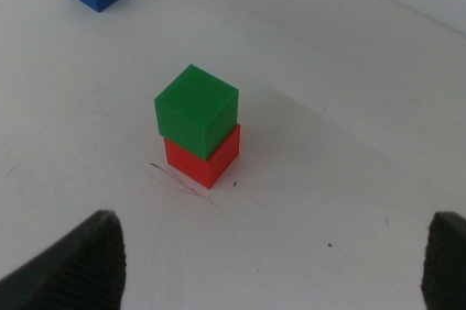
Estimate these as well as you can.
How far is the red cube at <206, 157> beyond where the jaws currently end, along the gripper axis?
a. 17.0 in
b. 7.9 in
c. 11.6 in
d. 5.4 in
c.
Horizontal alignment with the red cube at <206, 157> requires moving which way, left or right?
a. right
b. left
b.
